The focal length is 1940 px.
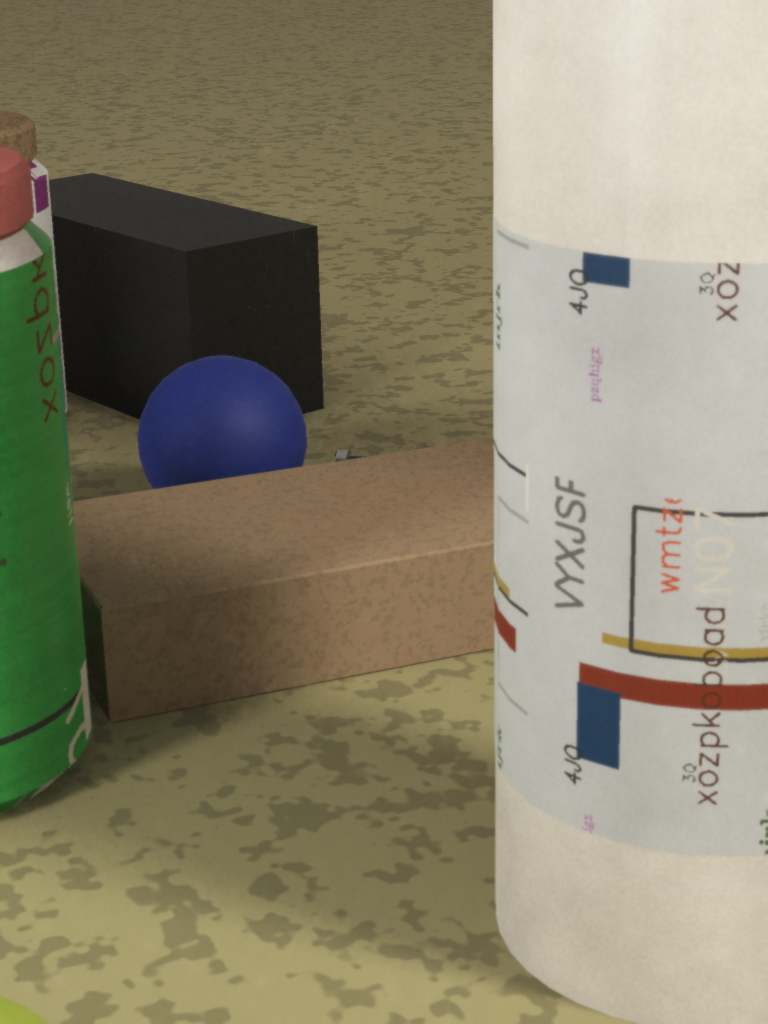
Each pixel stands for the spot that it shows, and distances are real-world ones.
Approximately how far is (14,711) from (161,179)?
838 mm

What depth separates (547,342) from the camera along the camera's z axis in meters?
0.353

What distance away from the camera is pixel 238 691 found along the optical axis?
1.734 feet

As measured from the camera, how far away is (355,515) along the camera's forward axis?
56.7 cm

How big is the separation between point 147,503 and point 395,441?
176 millimetres

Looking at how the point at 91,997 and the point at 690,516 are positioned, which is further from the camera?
the point at 91,997

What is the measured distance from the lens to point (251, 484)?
59.4cm

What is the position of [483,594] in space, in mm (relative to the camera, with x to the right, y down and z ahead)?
(28, 23, 549)

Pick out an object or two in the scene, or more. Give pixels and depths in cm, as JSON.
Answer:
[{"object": "ball", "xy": [219, 424], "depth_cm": 62.4}]

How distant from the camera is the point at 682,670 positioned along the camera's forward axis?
0.358m

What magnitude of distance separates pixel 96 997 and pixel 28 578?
105 mm

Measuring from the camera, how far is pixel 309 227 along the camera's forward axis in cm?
75.1

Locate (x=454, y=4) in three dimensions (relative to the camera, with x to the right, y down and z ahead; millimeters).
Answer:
(82, -587, 2242)

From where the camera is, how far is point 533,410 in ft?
1.185

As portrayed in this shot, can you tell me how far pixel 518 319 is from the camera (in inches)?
14.18

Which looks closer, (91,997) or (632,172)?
(632,172)

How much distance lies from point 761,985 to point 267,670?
19.0cm

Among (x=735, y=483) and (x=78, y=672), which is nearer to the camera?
(x=735, y=483)
